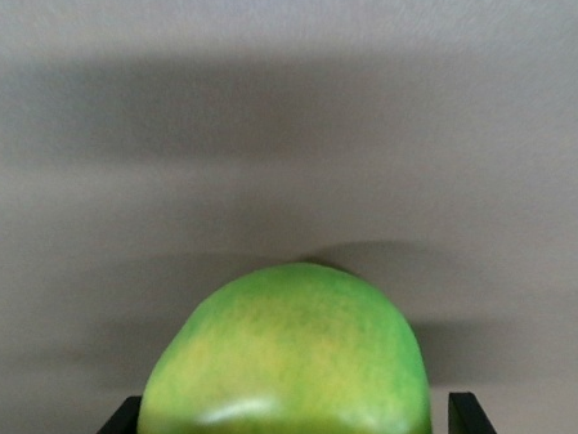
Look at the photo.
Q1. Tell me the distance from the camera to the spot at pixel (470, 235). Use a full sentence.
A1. The depth at the spot at pixel (470, 235) is 15.7 centimeters.

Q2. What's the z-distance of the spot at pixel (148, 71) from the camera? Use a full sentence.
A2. The spot at pixel (148, 71) lies at roughly 14.7 centimeters from the camera.

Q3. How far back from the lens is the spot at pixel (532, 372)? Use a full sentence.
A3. The estimated depth of the spot at pixel (532, 372) from the camera is 17.5 centimeters.

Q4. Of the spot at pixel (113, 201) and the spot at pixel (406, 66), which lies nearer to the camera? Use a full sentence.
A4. Between the spot at pixel (113, 201) and the spot at pixel (406, 66), the one closer to the camera is the spot at pixel (406, 66).

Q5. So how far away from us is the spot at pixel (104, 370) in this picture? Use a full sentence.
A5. The depth at the spot at pixel (104, 370) is 19.0 centimeters.

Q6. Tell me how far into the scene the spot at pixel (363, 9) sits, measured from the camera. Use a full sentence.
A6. The camera sees the spot at pixel (363, 9) at a depth of 13.5 centimeters.

